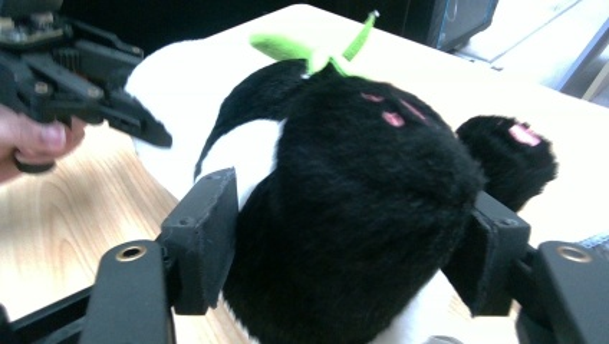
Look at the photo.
Does the spot at pixel <500, 308> lie farther from the camera than the spot at pixel <151, 96>?
No.
Does the spot at pixel <358, 27> lie farther from the camera than the spot at pixel <306, 234>?
Yes.
Does the spot at pixel <346, 247> lie farther from the camera than the spot at pixel <603, 111>?
No.
The spot at pixel <306, 234> and the spot at pixel <500, 308>: distance?
5.3 centimetres.
